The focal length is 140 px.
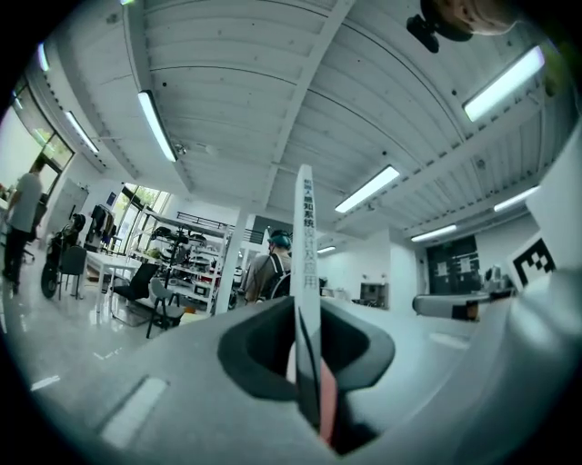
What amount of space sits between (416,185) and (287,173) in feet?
6.745

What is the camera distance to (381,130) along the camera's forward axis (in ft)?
4.010

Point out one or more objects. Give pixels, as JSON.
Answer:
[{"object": "book", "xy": [307, 236]}]

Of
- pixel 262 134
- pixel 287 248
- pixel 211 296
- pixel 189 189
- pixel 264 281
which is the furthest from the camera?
pixel 189 189

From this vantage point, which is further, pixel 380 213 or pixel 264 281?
pixel 380 213

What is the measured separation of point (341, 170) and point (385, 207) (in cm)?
140.3

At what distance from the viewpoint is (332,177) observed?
2.139 m

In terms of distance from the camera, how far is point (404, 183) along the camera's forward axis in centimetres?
181.6

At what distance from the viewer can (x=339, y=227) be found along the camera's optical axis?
3.406m

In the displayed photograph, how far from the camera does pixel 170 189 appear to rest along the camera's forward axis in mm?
2609

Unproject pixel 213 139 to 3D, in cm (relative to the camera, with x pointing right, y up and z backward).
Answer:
(-119.8, 131.5, -159.9)

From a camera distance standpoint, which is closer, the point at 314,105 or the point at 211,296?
the point at 314,105

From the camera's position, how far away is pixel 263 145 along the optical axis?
5.599 ft

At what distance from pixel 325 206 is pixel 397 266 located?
2.434 m

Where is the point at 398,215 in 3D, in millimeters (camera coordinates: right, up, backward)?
(2381, 331, -2752)

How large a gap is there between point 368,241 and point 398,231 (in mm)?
910

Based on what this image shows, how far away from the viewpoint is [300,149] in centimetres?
171.0

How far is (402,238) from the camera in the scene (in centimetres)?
333.4
